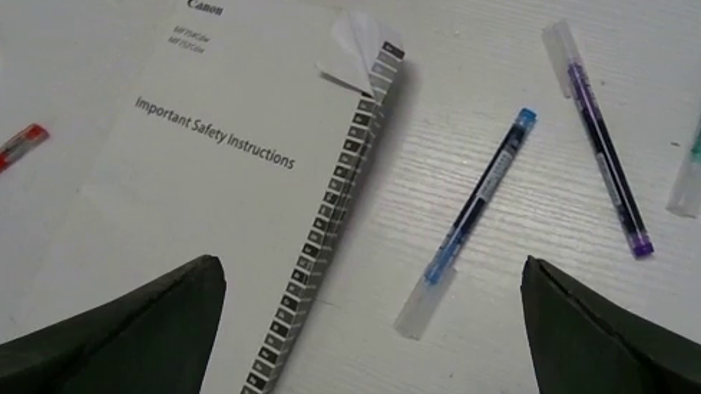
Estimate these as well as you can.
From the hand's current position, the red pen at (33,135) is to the left.
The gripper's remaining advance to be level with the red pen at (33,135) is twenty centimetres.
